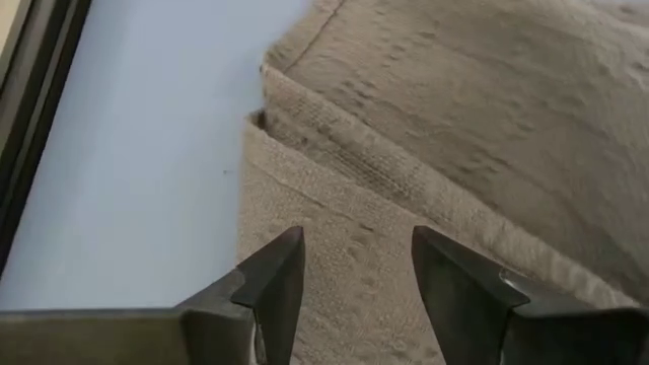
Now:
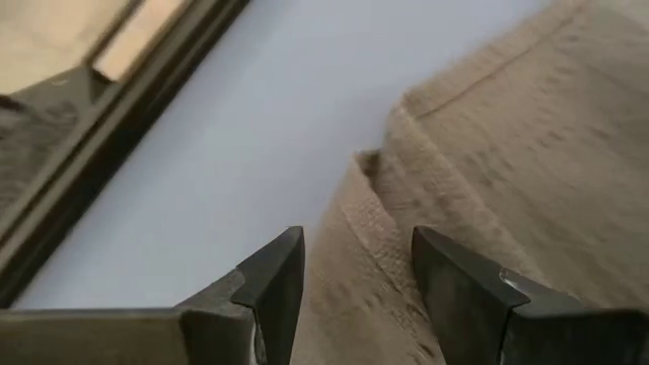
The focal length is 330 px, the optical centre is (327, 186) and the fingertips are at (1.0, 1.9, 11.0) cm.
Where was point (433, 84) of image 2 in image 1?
[290, 36]
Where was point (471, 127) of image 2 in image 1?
[331, 63]
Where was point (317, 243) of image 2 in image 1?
[244, 202]
